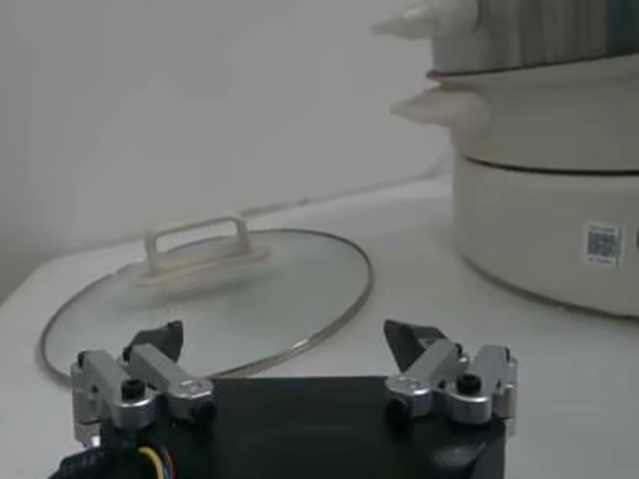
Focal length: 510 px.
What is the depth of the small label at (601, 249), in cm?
27.9
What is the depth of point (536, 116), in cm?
27.6
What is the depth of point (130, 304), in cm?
45.4
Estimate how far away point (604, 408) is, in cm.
22.7
